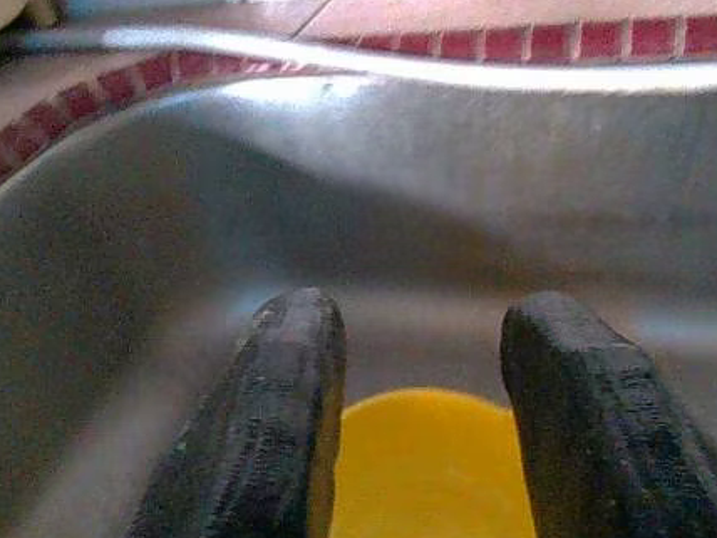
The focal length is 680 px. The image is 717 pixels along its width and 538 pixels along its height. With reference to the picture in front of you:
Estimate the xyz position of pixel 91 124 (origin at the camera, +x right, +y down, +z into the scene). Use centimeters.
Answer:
(-12.9, -7.0, 32.1)

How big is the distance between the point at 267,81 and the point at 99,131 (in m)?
0.086

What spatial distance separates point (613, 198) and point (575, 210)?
0.018m

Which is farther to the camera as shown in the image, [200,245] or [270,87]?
[200,245]

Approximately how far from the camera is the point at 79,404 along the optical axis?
1.067ft

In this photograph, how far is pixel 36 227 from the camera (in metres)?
0.300

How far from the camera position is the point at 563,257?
1.074ft

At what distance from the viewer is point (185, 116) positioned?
335 mm

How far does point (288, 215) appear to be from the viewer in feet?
1.175

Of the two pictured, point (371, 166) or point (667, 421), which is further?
point (371, 166)

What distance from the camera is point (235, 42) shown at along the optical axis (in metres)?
0.325

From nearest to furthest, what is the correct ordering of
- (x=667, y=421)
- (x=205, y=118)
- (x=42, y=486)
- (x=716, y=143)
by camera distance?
1. (x=667, y=421)
2. (x=716, y=143)
3. (x=42, y=486)
4. (x=205, y=118)

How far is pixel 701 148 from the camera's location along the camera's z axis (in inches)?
10.66

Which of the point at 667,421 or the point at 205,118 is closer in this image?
the point at 667,421

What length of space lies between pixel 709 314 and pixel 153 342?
285 millimetres

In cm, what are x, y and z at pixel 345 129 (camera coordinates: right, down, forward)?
(-0.6, -6.7, 31.9)

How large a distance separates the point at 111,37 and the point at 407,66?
0.555ft

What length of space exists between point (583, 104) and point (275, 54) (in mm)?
142

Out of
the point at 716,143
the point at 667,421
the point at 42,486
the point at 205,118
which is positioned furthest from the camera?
the point at 205,118

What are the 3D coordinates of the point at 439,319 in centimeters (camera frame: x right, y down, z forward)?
(4.3, 2.7, 35.8)

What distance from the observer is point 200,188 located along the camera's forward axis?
1.153ft

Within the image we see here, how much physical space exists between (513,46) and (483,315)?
0.450 feet

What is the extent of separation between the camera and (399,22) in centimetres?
32.6
